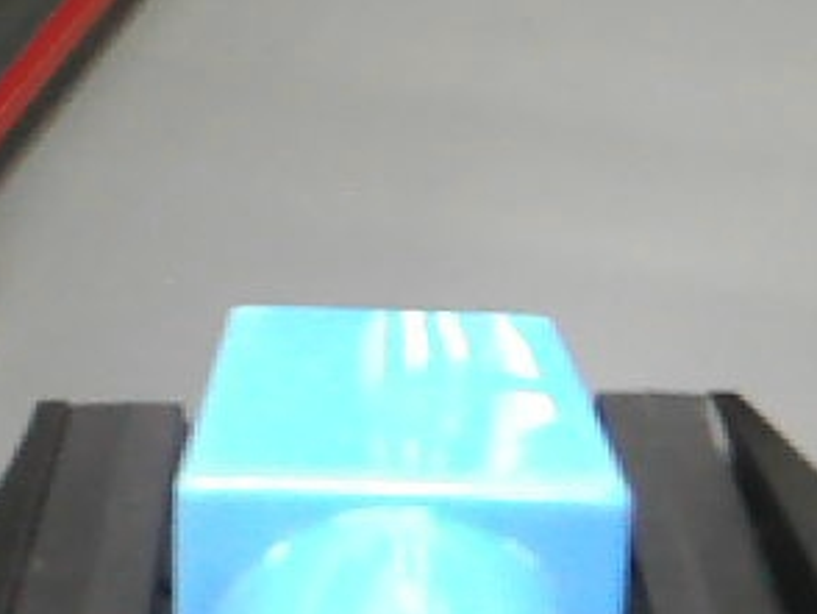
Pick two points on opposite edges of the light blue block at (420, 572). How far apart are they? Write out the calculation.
Actual span ≈ 3.0 cm
Edges: (175, 571), (625, 574)
Span in the image = √((625 − 175)² + (574 − 571)²) = 450 px
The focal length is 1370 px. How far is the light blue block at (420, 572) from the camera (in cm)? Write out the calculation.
Distance from the camera = focal length × actual span / span in the image = 1370 × 3.0 / 450 = 9.1 cm
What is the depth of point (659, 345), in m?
1.667
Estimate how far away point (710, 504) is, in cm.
10.0
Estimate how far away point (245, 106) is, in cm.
204.9
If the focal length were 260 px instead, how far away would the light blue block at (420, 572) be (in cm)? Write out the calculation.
Distance from the camera = focal length × actual span / span in the image = 260 × 3.0 / 450 = 1.7 cm
